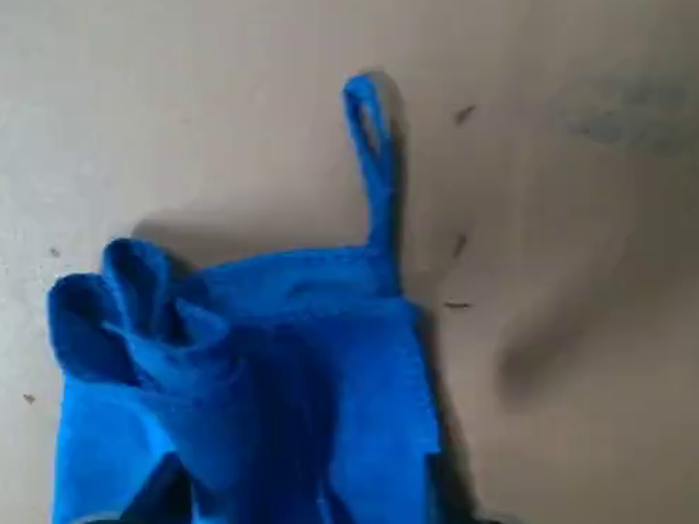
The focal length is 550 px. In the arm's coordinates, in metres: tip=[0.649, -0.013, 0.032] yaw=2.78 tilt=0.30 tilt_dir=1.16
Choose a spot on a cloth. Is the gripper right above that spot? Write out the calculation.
Cloth: pixel (254, 389)
Going straight down, the gripper lands at: (314, 427)
Offset right in the picture: about -0.016 m
Offset up in the picture: about 0.020 m
Picture right, in the arm's axes = (cos(yaw), sin(yaw)) = (cos(2.78), sin(2.78)) = (-0.935, 0.354)
Picture up, in the arm's axes = (-sin(yaw), cos(yaw)) = (-0.354, -0.935)
Move = offset right * picture right + offset up * picture up = -0.016 * (-0.935, 0.354) + 0.020 * (-0.354, -0.935) = (0.008, -0.024) m
Goal = tip + move = (0.649, -0.013) + (0.008, -0.024) = (0.657, -0.037) m
Length of the move = sqrt(0.008^2 + (-0.024)^2) = 0.025 m
Lined up (within 0.02 m)? 0.025 >= 0.02, so no
